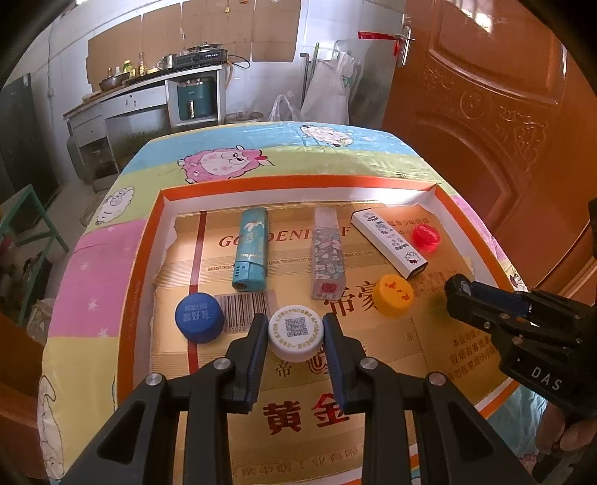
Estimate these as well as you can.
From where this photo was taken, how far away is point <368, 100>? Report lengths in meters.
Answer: 1.116 m
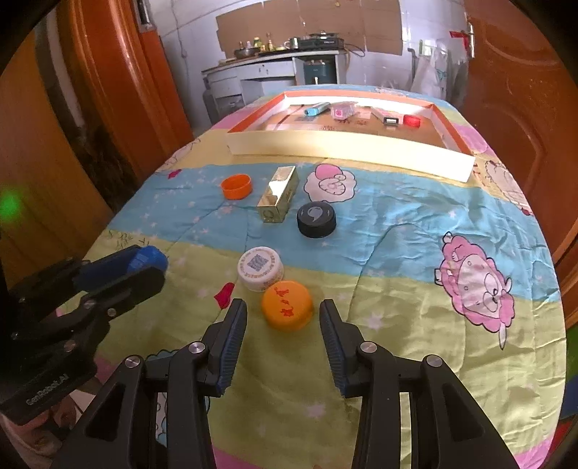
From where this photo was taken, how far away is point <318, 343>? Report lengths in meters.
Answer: 0.116 m
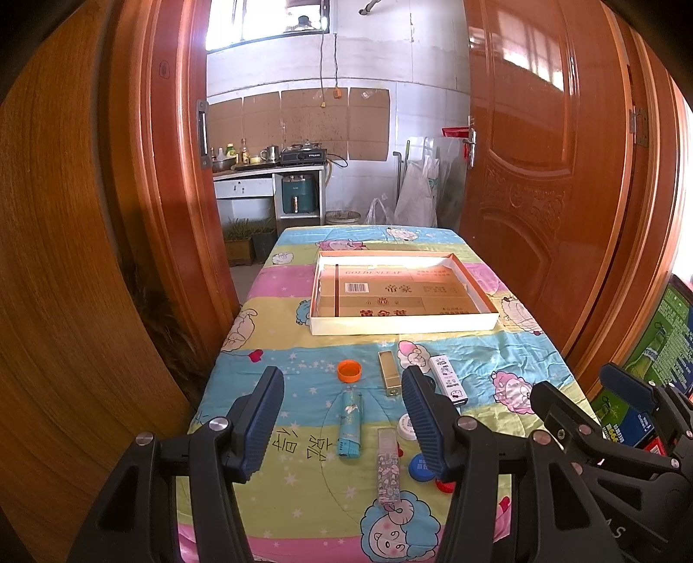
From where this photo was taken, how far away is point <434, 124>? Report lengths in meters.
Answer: 1.808 m
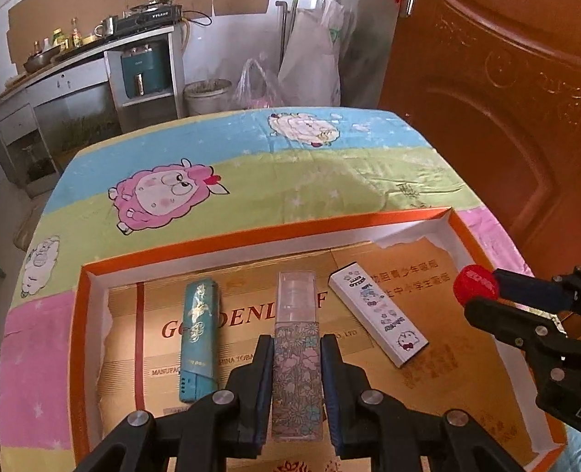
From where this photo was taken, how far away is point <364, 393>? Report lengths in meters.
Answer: 0.074 m
